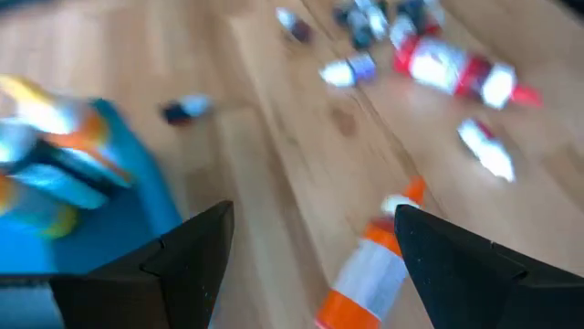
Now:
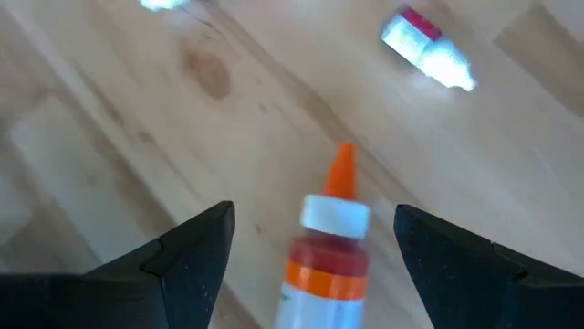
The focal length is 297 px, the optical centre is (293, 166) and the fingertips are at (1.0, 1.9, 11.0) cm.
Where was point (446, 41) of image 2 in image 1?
[498, 143]
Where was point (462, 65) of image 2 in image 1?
[506, 159]
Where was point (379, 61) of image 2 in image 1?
[452, 146]
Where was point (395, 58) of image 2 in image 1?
[463, 147]
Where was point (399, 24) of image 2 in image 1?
[469, 125]
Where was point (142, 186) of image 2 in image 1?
[282, 168]
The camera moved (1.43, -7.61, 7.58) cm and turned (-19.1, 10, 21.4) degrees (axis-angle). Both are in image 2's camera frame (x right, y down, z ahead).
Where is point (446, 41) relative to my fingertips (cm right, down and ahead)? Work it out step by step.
In image 1: (498, 143)
Lens distortion: small
With the camera's turn undone = (498, 143) rotated by (19.1, -10, -21.4) degrees = (409, -22)
Parallax in y = -22 - 41 = -63 px
Pixels from centre = -22 - 166 = -188 px
Depth = (focal length × move down - pixels from centre × move ahead) / parallax = (297 × (-7.61) - (-188) × 7.58) / (-63) = (-2260.17 - (-1425.04)) / (-63) = -835.13 / (-63) = 13.3 cm
Right of the camera = (x - centre x) × depth / focal length = (446 - 293) × 13.3 / 297 = 6.9 cm
Down from the camera = (y - centre y) × depth / focal length = (41 - 166) × 13.3 / 297 = -5.6 cm
From the fingertips = (right, down, depth) - fingertips = (6.9, -5.6, 13.3) - (1.0, 1.9, 11.0) = (5.9, -7.5, 2.3) cm
Is that point where the fingertips would close? no
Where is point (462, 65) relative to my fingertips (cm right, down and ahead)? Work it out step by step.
In image 1: (506, 159)
Lens distortion: small
With the camera's turn undone = (506, 159) rotated by (19.1, -10, -21.4) degrees = (419, -7)
Parallax in y = -7 - 65 = -72 px
Pixels from centre = -7 - 166 = -173 px
Depth = (focal length × move down - pixels from centre × move ahead) / parallax = (297 × (-7.61) - (-173) × 7.58) / (-72) = (-2260.17 - (-1311.34)) / (-72) = -948.83 / (-72) = 13.2 cm
Right of the camera = (x - centre x) × depth / focal length = (462 - 293) × 13.2 / 297 = 7.5 cm
Down from the camera = (y - centre y) × depth / focal length = (65 - 166) × 13.2 / 297 = -4.5 cm
From the fingertips = (right, down, depth) - fingertips = (7.5, -4.5, 13.2) - (1.0, 1.9, 11.0) = (6.5, -6.4, 2.2) cm
Is that point where the fingertips would close? no
